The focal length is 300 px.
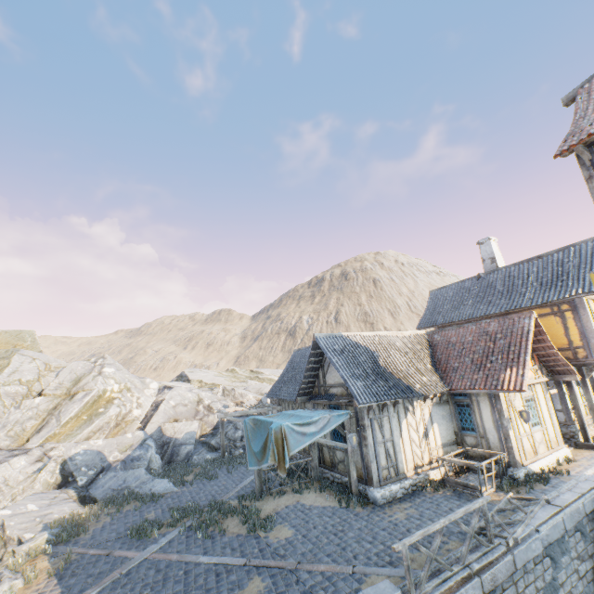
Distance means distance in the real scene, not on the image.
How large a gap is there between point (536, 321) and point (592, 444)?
6.72 meters

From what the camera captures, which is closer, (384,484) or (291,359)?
(384,484)

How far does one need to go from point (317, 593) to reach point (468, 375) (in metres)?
10.3

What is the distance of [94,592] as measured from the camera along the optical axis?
7.33 meters

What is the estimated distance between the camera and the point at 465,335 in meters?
15.0

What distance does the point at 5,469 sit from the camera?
14555 mm

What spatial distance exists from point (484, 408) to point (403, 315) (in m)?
70.1

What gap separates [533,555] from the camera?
7598 millimetres

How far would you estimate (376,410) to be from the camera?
39.0 feet

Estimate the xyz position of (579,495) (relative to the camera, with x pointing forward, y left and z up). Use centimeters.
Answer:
(950, -904, -634)

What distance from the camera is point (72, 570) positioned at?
27.7 ft

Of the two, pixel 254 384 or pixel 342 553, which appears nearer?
pixel 342 553

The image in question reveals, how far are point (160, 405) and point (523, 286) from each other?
81.9ft

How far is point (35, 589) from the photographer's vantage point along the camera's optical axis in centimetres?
773

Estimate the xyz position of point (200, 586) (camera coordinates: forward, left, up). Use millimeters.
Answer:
(7250, 2368, -7057)

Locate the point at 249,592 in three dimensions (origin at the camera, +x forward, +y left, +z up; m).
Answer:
(6.86, 1.10, -6.83)

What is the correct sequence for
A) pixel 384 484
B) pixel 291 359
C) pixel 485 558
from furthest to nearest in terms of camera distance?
1. pixel 291 359
2. pixel 384 484
3. pixel 485 558

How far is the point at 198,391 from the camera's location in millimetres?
24953

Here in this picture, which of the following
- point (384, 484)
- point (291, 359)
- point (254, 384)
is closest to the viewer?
point (384, 484)

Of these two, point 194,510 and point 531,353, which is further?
point 531,353

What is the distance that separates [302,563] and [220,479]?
8.58m

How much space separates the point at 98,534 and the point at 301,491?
737 cm

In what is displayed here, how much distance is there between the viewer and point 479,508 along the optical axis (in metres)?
7.44
